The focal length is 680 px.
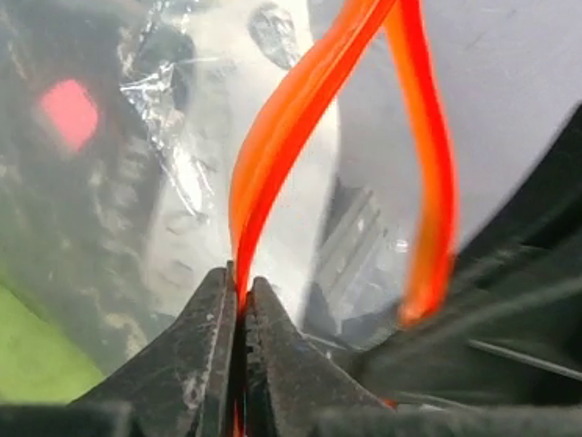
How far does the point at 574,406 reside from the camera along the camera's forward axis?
22.4cm

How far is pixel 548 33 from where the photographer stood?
0.678 metres

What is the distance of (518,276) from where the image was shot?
8.14 inches

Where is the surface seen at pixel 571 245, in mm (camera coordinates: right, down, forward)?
(84, 8, 209)

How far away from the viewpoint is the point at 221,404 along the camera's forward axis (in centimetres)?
7.6

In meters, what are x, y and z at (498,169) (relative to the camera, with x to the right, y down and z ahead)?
(0.232, -0.055, 0.777)

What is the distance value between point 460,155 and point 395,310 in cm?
60.8

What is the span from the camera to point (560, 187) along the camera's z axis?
222 millimetres

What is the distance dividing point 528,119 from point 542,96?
0.099 feet

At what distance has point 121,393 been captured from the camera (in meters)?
0.079

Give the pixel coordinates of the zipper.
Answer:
(332, 65)

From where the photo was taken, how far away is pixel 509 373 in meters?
0.215

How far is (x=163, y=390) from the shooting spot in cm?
8.1

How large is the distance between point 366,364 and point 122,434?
16.9 cm

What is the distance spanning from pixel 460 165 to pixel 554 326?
1.949 ft
